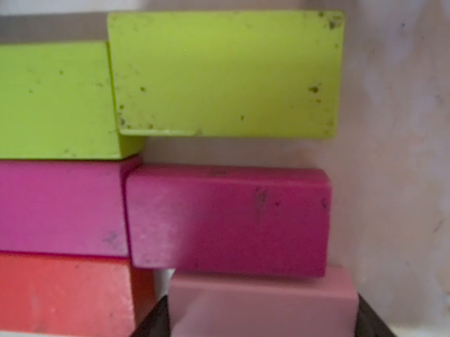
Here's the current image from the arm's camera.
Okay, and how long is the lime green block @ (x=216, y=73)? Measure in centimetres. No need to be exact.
6 cm
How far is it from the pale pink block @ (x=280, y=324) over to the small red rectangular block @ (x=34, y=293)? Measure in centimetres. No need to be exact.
8 cm
